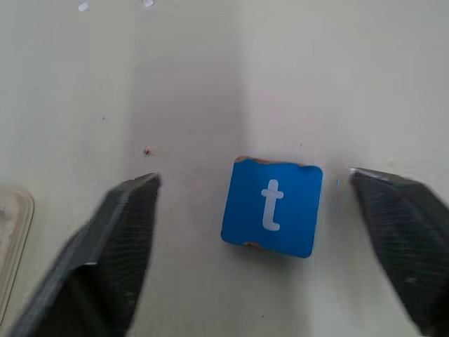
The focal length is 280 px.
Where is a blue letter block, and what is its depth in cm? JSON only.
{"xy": [273, 208], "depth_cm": 9.2}
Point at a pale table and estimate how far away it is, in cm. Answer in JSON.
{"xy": [211, 70], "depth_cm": 12.5}
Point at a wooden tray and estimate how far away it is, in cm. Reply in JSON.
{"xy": [12, 232], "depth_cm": 11.8}
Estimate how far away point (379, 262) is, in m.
0.080
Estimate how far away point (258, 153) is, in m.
0.112
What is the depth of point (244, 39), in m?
0.126
